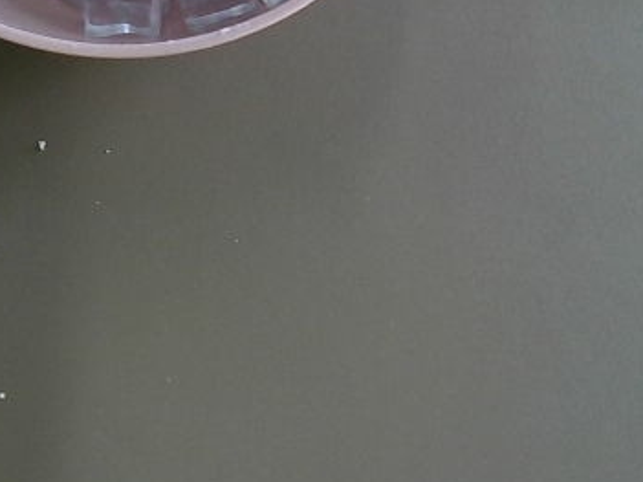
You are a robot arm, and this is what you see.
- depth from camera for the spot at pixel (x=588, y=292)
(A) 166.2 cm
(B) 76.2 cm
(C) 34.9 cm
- (C) 34.9 cm
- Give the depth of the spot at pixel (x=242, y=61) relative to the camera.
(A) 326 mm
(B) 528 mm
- (A) 326 mm
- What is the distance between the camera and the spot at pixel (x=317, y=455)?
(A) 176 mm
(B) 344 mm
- (B) 344 mm
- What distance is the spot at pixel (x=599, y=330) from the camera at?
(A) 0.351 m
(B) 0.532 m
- (A) 0.351 m
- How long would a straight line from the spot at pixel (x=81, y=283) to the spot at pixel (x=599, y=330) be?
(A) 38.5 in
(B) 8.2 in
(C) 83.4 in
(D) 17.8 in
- (B) 8.2 in
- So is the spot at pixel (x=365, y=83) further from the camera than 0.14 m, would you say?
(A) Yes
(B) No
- (A) Yes
